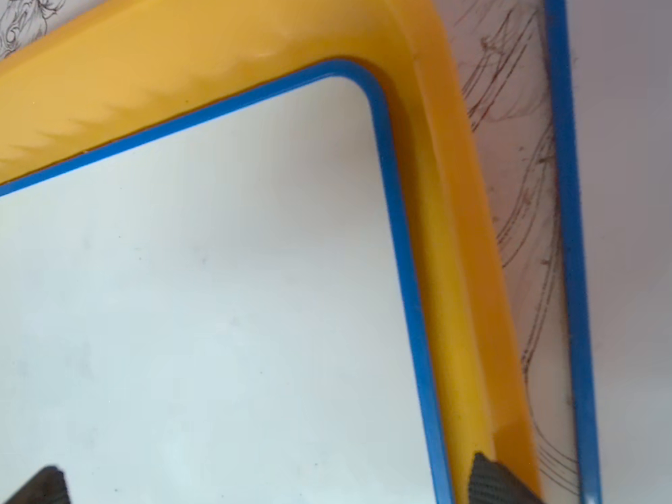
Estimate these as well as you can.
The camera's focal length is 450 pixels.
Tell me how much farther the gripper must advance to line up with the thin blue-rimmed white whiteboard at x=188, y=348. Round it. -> 0.11 metres
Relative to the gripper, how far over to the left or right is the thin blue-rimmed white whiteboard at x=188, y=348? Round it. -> 0.04 metres to the left
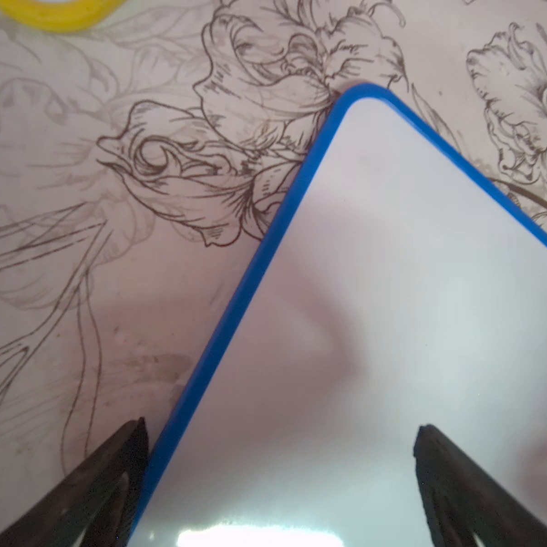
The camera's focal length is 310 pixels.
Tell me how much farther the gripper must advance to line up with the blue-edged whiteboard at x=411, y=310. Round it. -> 0.05 metres
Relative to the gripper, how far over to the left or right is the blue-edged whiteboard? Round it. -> 0.05 metres to the right
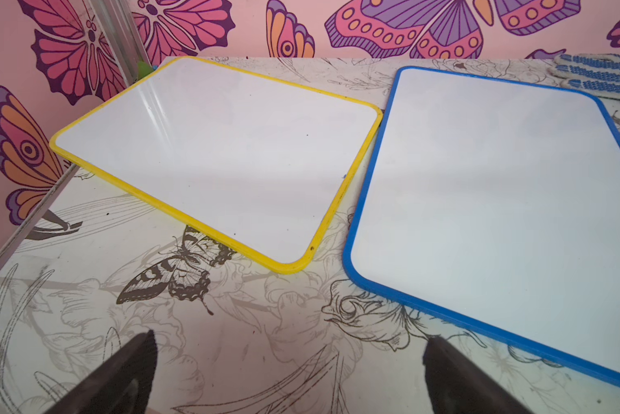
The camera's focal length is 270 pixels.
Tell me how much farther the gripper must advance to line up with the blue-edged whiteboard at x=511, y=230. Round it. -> 0.11 metres
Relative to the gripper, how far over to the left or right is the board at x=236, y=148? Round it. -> 0.05 metres to the left
